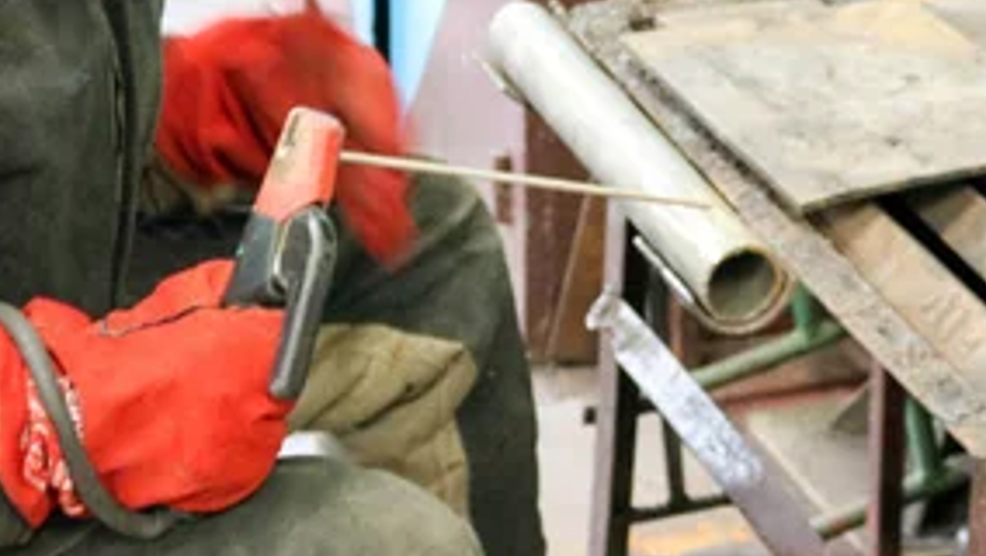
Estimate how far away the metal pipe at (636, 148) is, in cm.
154.9
